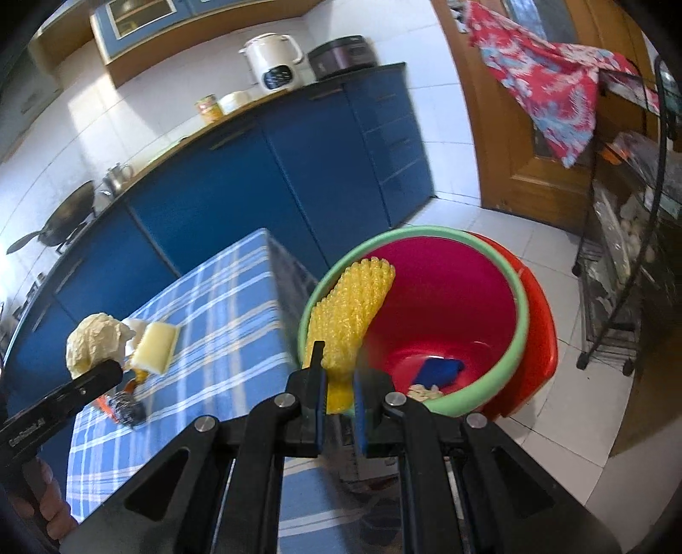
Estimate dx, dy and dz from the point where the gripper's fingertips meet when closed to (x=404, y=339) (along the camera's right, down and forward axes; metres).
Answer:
(0.115, 0.066, 0.316)

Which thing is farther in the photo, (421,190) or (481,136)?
(421,190)

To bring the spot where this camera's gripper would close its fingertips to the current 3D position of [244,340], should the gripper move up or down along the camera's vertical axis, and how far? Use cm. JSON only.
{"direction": "down", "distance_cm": 2.9}

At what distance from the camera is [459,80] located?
2.474ft

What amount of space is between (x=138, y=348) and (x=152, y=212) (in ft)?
1.614

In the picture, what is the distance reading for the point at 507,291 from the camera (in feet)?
0.777

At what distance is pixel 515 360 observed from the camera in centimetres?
16.7

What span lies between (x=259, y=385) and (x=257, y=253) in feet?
0.816

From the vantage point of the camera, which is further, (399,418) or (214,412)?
(214,412)

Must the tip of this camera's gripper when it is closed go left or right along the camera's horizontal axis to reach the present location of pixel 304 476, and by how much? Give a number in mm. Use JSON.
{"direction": "left", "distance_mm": 25}

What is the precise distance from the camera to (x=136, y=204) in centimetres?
54.5

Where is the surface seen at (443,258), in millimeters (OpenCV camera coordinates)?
(139, -31, 326)

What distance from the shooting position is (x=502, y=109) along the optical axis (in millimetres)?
713

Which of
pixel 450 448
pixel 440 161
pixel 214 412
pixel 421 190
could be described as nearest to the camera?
pixel 450 448

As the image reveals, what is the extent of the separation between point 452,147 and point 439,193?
1.020 feet

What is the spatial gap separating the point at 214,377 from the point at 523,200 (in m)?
1.284

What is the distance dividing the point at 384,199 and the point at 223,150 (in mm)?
729

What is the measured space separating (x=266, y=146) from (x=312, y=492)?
0.853 m

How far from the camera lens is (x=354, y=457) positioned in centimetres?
36.3

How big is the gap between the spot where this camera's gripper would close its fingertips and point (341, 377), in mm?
19

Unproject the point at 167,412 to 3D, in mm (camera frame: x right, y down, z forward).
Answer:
(-202, 154, 230)

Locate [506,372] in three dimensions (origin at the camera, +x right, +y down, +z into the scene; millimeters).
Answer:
(128, 70, 163)

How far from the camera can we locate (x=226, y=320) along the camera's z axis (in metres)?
0.314

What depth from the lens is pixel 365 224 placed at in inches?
43.90

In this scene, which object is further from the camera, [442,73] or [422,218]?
[422,218]

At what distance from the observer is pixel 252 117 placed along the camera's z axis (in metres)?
0.662

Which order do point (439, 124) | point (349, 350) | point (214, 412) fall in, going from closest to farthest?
1. point (349, 350)
2. point (214, 412)
3. point (439, 124)
